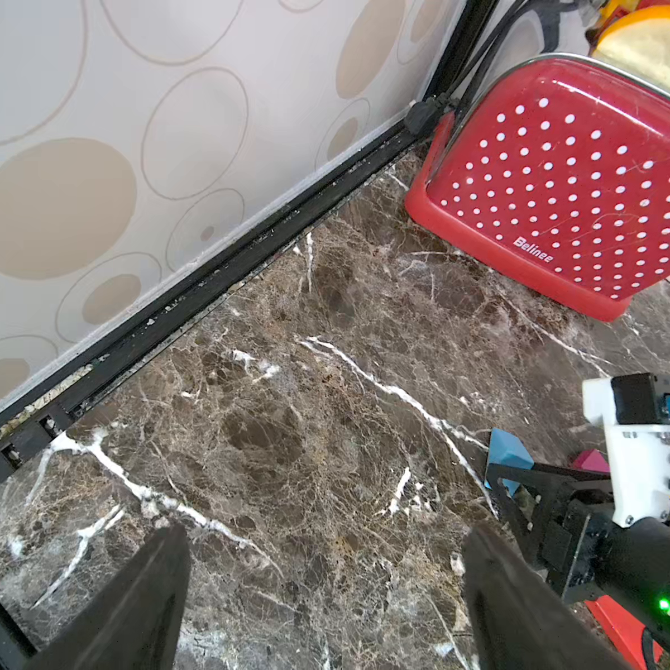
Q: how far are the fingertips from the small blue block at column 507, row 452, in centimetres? I'd put it at 30.5 centimetres.
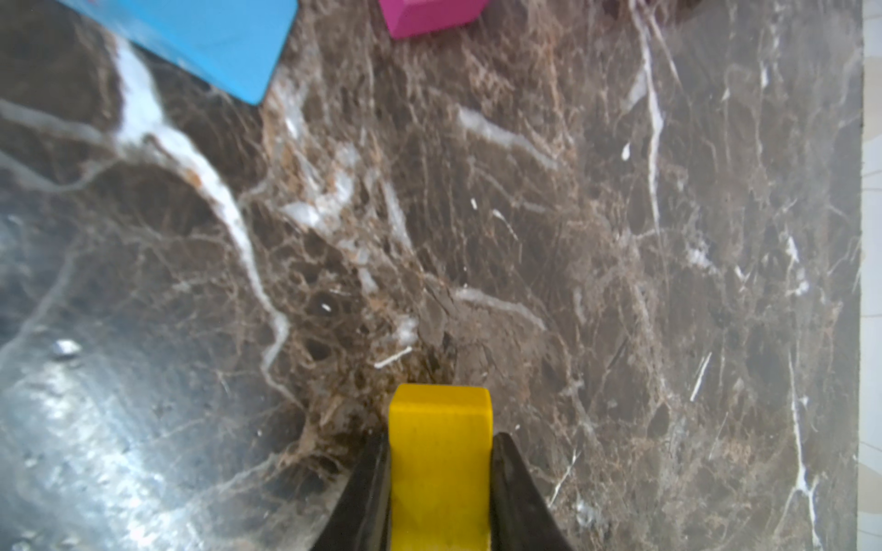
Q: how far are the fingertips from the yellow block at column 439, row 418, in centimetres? I'd put it at 1.9 centimetres.
